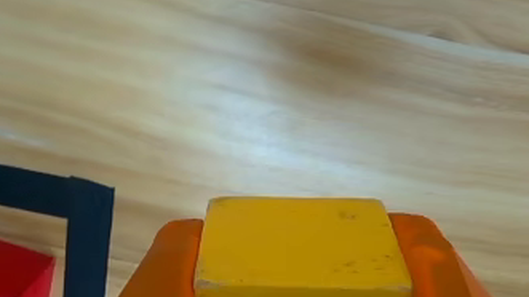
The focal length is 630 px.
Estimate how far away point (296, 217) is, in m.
0.134
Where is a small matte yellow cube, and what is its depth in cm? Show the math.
Position in the image: (304, 285)
Opposite edges: (197, 296), (409, 296)
Size in the image = 409 - 197 = 212 px
True size ≈ 3.9 cm
Depth = focal length × true size / size in the image = 630 × 3.9 / 212 = 11.6 cm
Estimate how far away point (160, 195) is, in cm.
26.7
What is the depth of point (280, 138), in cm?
25.3
